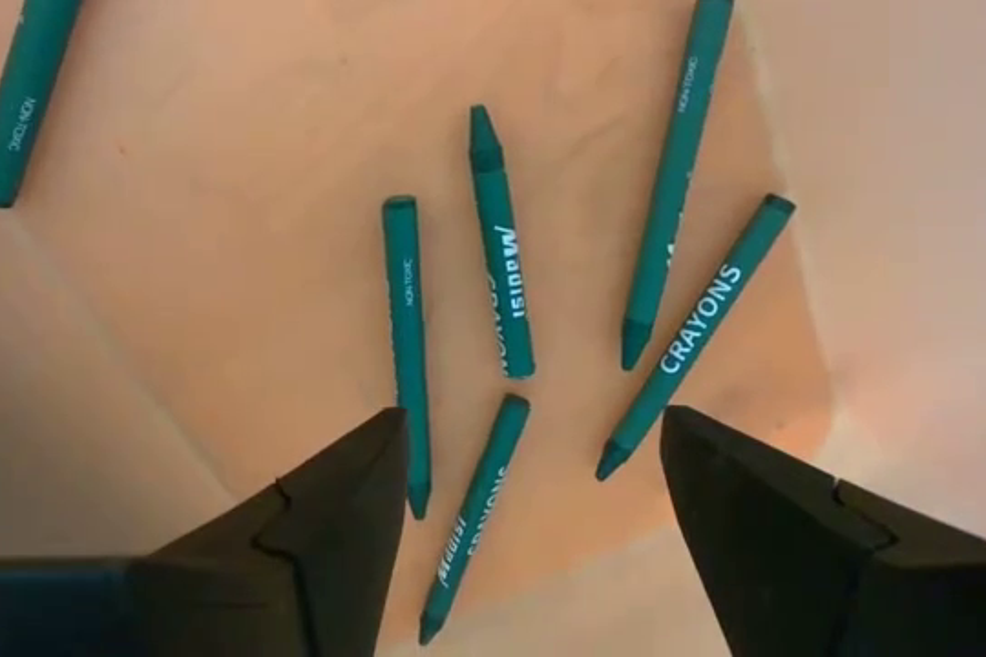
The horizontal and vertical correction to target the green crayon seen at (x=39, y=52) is 9.7 centimeters left and 6.8 centimeters up.
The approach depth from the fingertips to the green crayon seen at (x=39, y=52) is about 2.8 centimeters.
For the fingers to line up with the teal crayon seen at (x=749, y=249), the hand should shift 5.4 centimeters right.
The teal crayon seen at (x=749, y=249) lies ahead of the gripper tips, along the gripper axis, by 4.6 centimeters.
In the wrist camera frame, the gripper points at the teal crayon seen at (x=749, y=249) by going up.
